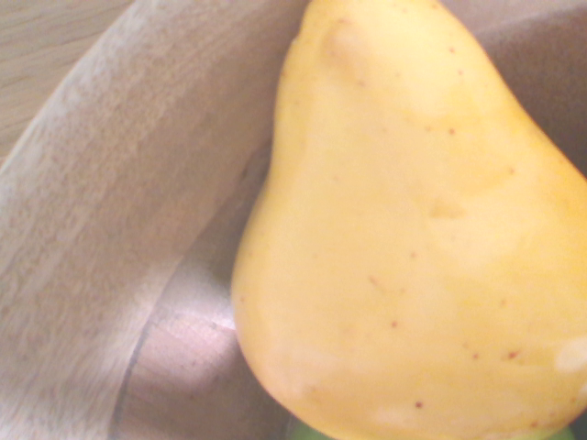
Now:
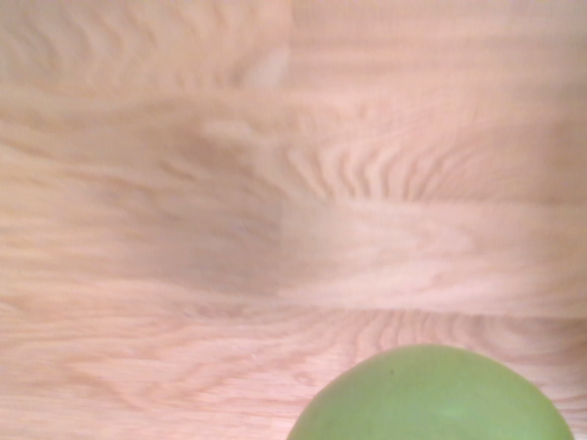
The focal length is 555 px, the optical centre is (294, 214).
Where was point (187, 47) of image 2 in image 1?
out of view
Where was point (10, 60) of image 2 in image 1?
out of view
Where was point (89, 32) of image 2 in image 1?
out of view
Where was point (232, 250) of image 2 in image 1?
out of view
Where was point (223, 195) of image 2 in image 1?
out of view
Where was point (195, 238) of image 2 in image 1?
out of view
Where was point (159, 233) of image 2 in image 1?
out of view
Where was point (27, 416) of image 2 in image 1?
out of view
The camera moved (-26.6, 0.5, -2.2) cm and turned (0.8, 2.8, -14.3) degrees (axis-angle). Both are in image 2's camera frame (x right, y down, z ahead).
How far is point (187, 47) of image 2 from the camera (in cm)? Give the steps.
Same point in image 1: out of view, so can't triangulate
Depth ≈ 24.8 cm
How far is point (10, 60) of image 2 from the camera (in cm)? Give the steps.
Same point in image 1: out of view, so can't triangulate
Depth ≈ 25.1 cm
